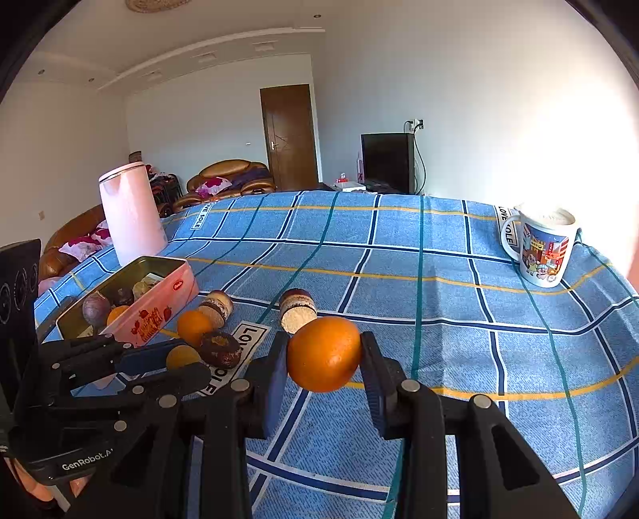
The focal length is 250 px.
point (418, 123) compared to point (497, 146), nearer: point (497, 146)
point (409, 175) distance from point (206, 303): 1531 millimeters
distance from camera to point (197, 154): 3493 millimeters
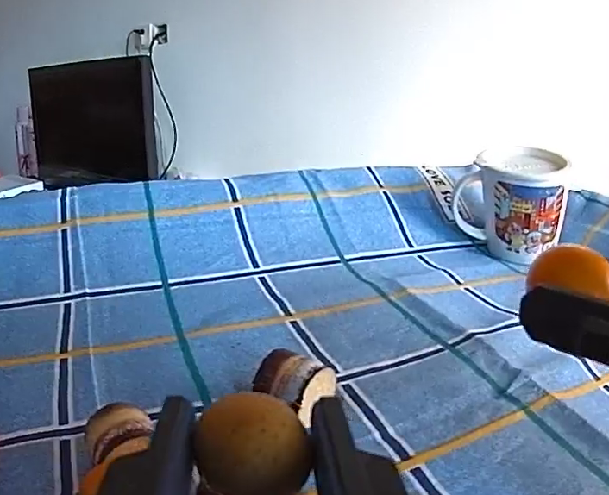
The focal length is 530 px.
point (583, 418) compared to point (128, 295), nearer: point (583, 418)
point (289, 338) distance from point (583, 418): 191 millimeters
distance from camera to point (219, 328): 349 millimeters
